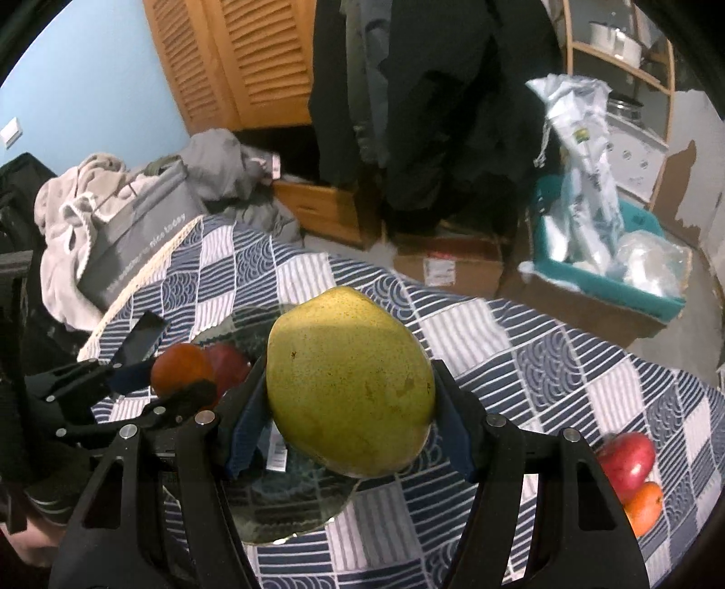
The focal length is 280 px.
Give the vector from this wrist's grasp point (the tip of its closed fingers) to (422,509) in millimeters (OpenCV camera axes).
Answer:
(55, 133, 35)

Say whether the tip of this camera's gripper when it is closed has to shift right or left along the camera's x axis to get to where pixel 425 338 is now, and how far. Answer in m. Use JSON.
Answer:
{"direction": "right", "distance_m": 0.073}

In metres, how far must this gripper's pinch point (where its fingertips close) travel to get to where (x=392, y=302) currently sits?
0.179

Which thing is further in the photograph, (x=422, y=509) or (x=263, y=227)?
(x=263, y=227)

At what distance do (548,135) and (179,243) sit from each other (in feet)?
2.142

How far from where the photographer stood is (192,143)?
0.653 m

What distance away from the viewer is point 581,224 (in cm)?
34.0

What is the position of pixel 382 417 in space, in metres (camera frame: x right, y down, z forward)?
(0.010, 0.037, 0.078)

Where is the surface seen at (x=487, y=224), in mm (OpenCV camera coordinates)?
(366, -183, 668)

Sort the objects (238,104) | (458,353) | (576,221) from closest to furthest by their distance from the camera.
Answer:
(458,353)
(576,221)
(238,104)

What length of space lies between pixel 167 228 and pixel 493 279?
72.8 centimetres

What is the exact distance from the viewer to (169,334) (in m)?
0.353

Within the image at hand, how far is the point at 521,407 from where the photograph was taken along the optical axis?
208mm

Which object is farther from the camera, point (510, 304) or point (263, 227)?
point (263, 227)

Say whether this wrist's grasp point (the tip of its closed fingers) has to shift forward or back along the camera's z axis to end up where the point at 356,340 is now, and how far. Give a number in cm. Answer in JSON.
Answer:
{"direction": "back", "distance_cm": 4.4}

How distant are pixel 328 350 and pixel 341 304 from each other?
0.73 inches

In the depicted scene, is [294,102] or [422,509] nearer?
[422,509]

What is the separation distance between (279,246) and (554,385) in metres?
0.380

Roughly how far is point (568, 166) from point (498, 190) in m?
0.167

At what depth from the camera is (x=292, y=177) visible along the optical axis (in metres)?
0.866

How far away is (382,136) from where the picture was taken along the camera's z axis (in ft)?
1.451

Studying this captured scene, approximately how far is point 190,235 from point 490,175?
0.589 meters

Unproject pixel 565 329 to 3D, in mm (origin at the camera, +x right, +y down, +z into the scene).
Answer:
(229, 39, 232)

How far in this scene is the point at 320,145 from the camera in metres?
0.548

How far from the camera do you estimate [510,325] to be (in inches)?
9.91

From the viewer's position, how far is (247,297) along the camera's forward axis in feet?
1.169

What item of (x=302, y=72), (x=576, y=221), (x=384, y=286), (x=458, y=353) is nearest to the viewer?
(x=458, y=353)
